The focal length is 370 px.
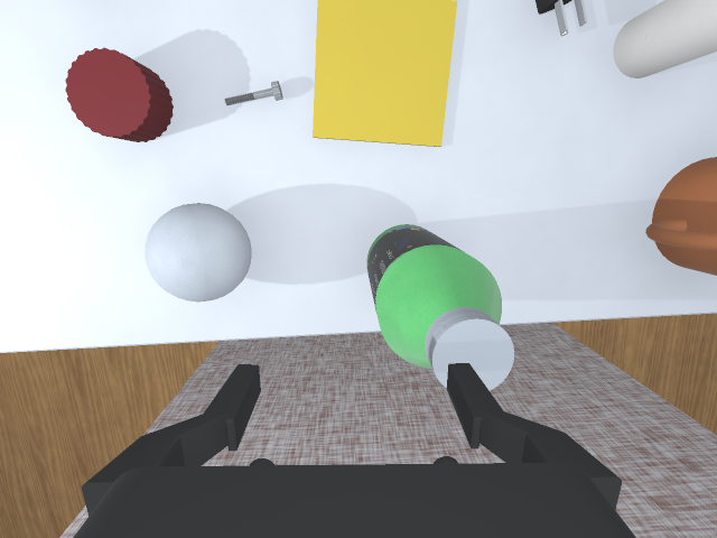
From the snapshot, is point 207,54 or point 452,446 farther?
point 452,446

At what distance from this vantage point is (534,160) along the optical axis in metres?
0.279

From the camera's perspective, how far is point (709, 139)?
27.9cm

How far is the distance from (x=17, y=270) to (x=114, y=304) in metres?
0.075

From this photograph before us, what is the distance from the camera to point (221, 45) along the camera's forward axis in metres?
0.256

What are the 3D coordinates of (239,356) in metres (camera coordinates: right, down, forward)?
(-0.317, 0.234, 0.991)

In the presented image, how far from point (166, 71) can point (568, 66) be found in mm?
283

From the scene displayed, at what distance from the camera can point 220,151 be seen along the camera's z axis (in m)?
0.272

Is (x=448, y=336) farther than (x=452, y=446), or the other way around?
(x=452, y=446)

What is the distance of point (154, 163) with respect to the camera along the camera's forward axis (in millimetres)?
272

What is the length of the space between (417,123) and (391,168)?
36 millimetres

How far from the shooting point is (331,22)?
252 mm

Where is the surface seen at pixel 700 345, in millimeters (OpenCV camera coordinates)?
(1125, 252, 1227)

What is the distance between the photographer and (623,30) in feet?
0.841

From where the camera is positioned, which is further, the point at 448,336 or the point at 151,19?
the point at 151,19

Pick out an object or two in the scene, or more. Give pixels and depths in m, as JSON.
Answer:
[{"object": "bottle", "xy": [437, 294], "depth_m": 0.157}, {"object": "cylinder", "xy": [667, 37], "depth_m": 0.222}, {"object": "tile", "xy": [382, 70], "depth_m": 0.259}, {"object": "cap", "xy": [118, 96], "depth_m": 0.233}, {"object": "bolt", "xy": [258, 94], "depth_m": 0.256}, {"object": "ball", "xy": [197, 252], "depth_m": 0.223}]

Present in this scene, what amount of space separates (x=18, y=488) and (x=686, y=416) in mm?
1918

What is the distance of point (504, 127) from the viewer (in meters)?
0.273
